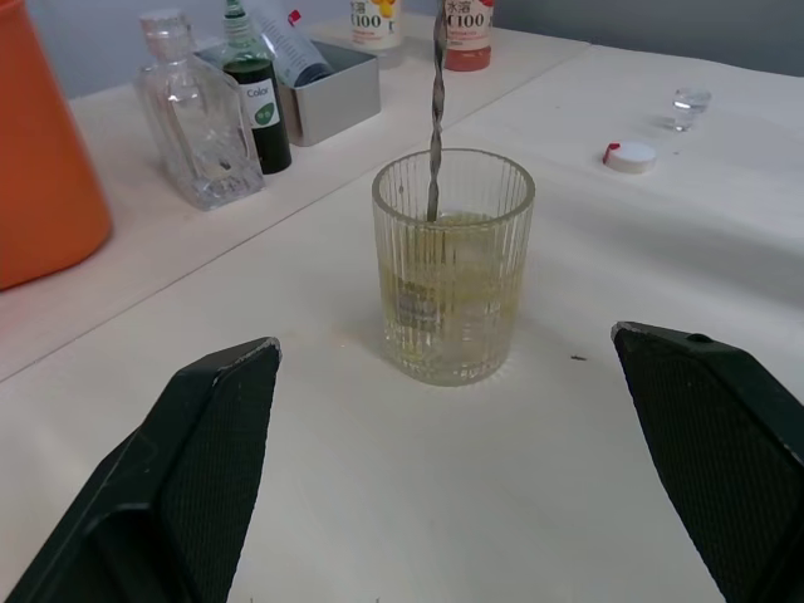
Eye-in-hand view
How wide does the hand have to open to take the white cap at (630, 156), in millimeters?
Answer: 40 millimeters.
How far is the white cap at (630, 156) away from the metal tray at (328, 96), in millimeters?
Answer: 264 millimeters.
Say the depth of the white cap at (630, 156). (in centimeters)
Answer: 39.1 centimeters.
